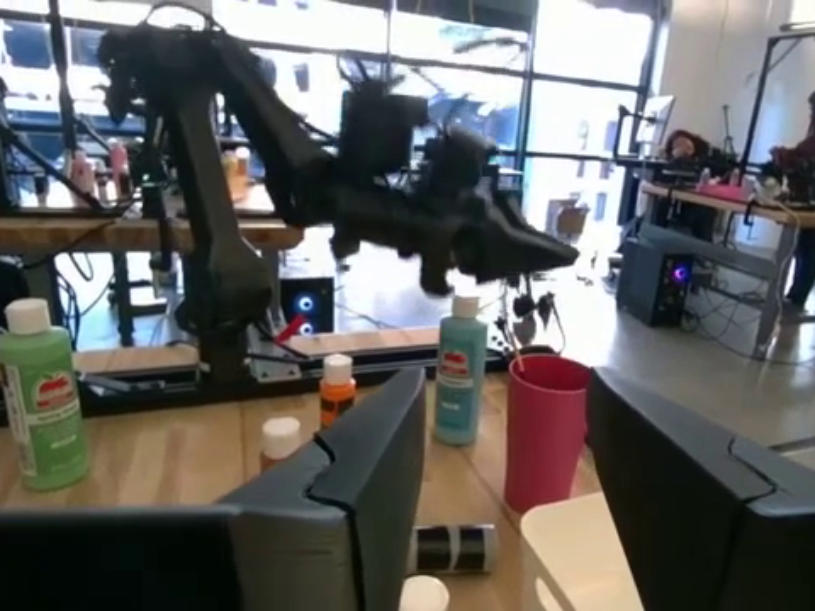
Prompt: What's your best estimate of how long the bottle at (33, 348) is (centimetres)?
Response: 16.4 centimeters.

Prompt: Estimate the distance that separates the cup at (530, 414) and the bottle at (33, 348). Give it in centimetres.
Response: 40.1 centimeters.

